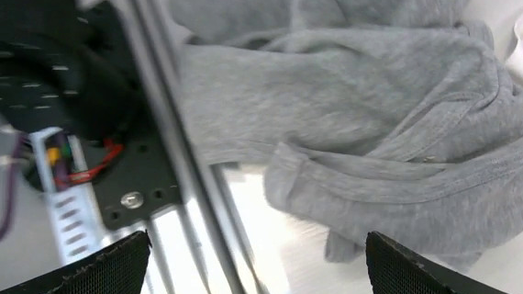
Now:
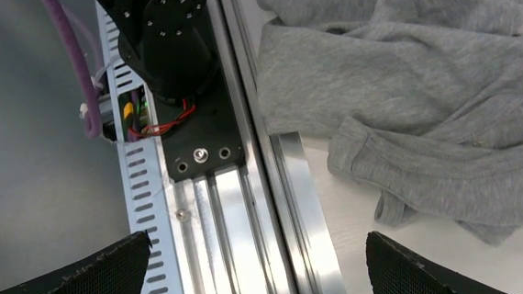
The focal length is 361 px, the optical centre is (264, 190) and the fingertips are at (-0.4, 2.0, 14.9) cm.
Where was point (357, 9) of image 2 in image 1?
[280, 13]
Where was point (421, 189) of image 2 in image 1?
[369, 221]
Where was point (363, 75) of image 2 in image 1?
[292, 92]
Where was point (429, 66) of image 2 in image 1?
[362, 75]
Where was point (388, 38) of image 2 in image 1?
[310, 48]
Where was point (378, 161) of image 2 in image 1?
[318, 192]
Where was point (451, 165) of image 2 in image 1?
[401, 188]
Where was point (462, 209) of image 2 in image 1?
[417, 241]
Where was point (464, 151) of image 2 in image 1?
[414, 169]
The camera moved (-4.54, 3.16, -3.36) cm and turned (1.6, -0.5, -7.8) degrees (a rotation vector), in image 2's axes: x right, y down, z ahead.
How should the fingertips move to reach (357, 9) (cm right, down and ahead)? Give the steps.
Same point in image 1: (280, 13)
Lens distortion: small
Without the rotation = (280, 13) rotated by (-1.6, 0.5, 7.8) degrees = (306, 29)
Shift in x = 306 - 357 = -51 px
Pixels from centre = 306 - 264 = 42 px
Depth = (focal length · move right - pixels from centre · move ahead) / shift = (361 · (-4.54) - 42 · (-3.36)) / (-51) = (-1638.94 - (-141.12)) / (-51) = -1497.82 / (-51) = 29.4 cm
Right of the camera ≈ 7.7 cm
Down from the camera ≈ -14.9 cm
Offset = (right, down, depth) - fingertips = (7.7, -14.9, 29.4) - (-0.4, 2.0, 14.9) = (8.1, -16.9, 14.5) cm
Between the fingers? no
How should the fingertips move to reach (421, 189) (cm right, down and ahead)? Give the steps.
Same point in image 1: (369, 221)
Lens distortion: small
Without the rotation = (369, 221) rotated by (-1.6, 0.5, 7.8) degrees = (367, 246)
Shift in y = 246 - 189 = 57 px
Pixels from centre = 246 - 190 = 56 px
Depth = (focal length · move down - pixels from centre · move ahead) / shift = (361 · 3.16 - 56 · (-3.36)) / 57 = (1140.76 - (-188.16)) / 57 = 1328.92 / 57 = 23.3 cm
Right of the camera = (x - centre x) · depth / focal length = (421 - 264) · 23.3 / 361 = 10.1 cm
Down from the camera = (y - centre y) · depth / focal length = (189 - 190) · 23.3 / 361 = -0.1 cm
Offset = (right, down, depth) - fingertips = (10.1, -0.1, 23.3) - (-0.4, 2.0, 14.9) = (10.5, -2.1, 8.4) cm
Between the fingers? no
